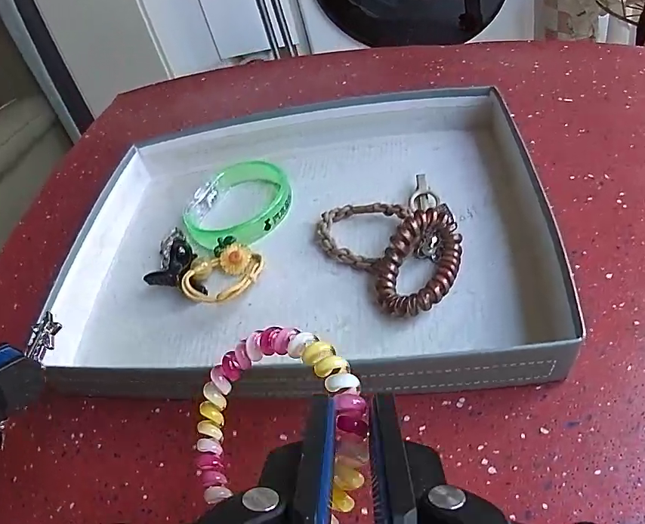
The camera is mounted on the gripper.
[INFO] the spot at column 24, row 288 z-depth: 335 millimetres
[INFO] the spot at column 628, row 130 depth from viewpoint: 292 millimetres
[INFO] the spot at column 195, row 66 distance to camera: 1093 millimetres
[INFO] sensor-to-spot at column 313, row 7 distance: 1076 millimetres
